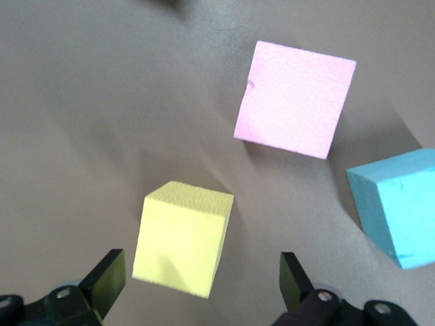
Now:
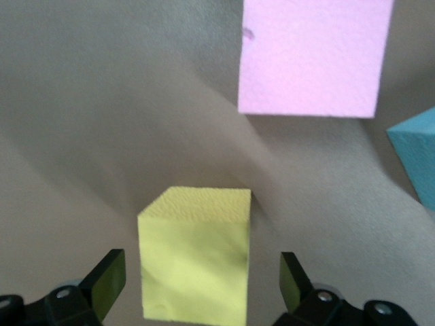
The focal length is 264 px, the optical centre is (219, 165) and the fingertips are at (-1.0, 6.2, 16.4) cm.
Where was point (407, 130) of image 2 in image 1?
[356, 172]
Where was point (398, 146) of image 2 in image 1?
[351, 183]
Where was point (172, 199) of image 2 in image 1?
[171, 190]
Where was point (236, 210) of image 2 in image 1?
[219, 207]
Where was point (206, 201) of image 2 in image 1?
[197, 196]
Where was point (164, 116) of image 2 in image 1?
[177, 124]
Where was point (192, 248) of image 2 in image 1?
[180, 228]
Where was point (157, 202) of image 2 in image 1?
[159, 190]
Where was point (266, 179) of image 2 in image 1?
[247, 190]
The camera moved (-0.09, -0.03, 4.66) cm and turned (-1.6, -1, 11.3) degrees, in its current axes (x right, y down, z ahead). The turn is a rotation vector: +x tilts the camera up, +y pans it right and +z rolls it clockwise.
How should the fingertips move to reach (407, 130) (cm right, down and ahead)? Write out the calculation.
In image 1: (356, 172)
Lens distortion: small
Without the rotation = (356, 172) rotated by (1.6, 1, -11.3) degrees = (360, 137)
Parallax in x = 360 - 407 = -47 px
Pixels from centre = 360 - 219 = 141 px
Depth = (focal length × move right - pixels from centre × move ahead) / parallax = (264 × (-0.09) - 141 × 4.66) / (-47) = (-23.76 - 657.06) / (-47) = -680.82 / (-47) = 14.5 cm
Right of the camera = (x - centre x) × depth / focal length = (407 - 219) × 14.5 / 264 = 10.3 cm
Down from the camera = (y - centre y) × depth / focal length = (130 - 165) × 14.5 / 264 = -1.9 cm
From the fingertips = (right, down, depth) - fingertips = (10.3, -1.9, 14.5) - (-1.0, 6.2, 16.4) = (11.3, -8.1, -1.9) cm
Is that point where the fingertips would close? no
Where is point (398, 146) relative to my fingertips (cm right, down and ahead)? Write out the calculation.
In image 1: (351, 183)
Lens distortion: small
Without the rotation = (351, 183) rotated by (1.6, 1, -11.3) degrees = (357, 149)
Parallax in x = 357 - 398 = -41 px
Pixels from centre = 357 - 219 = 138 px
Depth = (focal length × move right - pixels from centre × move ahead) / parallax = (264 × (-0.09) - 138 × 4.66) / (-41) = (-23.76 - 643.08) / (-41) = -666.84 / (-41) = 16.3 cm
Right of the camera ≈ 11.2 cm
Down from the camera ≈ -1.2 cm
From the fingertips = (right, down, depth) - fingertips = (11.2, -1.2, 16.3) - (-1.0, 6.2, 16.4) = (12.2, -7.4, -0.1) cm
Is that point where the fingertips would close? no
